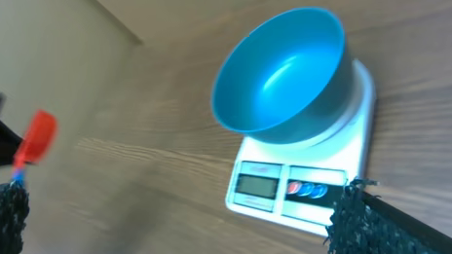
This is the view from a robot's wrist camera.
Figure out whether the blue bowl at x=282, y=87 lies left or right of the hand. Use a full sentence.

Measured against the claw, the blue bowl at x=282, y=87 lies right.

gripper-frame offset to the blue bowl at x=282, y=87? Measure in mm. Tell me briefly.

It's 126 mm right, 101 mm down and 302 mm forward.

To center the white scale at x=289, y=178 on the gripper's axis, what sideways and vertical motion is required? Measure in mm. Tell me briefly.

Shift 114 mm right and 166 mm down.

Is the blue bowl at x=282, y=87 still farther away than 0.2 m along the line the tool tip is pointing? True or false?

True.

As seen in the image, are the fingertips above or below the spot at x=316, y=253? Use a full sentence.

The fingertips appear above the spot at x=316, y=253 in the image.

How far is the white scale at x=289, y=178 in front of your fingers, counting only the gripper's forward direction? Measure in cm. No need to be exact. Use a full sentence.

Depth-wise, along the approach, the white scale at x=289, y=178 lies in front of the fingers by 20 cm.

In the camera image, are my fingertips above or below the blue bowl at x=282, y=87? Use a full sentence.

The fingertips appear below the blue bowl at x=282, y=87 in the camera image.

